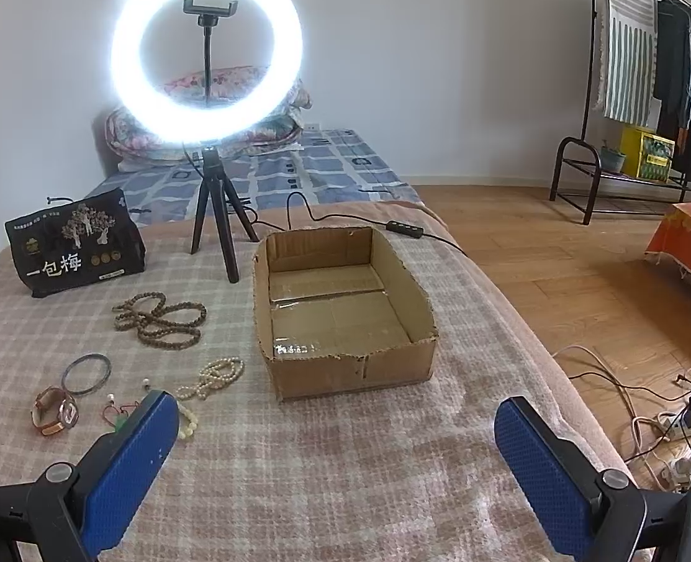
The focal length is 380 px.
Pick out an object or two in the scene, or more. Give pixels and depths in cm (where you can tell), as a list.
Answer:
- cream bead strand (213, 379)
- empty cardboard box (343, 311): 48.2 cm

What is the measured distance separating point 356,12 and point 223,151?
96.0cm

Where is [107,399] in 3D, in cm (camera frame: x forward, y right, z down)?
(34.5, -26.0, 13.0)

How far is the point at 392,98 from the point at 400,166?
0.365 m

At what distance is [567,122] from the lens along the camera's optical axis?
6.139ft

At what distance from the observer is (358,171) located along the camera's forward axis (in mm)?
1121

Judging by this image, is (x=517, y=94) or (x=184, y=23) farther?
(x=517, y=94)

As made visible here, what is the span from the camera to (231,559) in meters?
0.223

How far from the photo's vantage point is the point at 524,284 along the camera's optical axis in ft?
3.828

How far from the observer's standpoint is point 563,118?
6.103 ft

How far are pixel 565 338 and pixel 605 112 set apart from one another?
1.323m

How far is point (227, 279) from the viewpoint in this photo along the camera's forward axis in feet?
1.831

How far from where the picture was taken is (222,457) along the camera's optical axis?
0.997ft

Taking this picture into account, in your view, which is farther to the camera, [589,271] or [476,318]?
[589,271]

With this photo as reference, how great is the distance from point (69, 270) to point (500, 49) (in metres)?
2.077

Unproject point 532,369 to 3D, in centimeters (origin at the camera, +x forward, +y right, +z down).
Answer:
(38.8, 21.3, 9.9)

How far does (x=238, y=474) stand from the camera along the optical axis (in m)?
0.289

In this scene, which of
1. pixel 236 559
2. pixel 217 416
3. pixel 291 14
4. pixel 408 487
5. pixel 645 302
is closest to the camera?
pixel 236 559
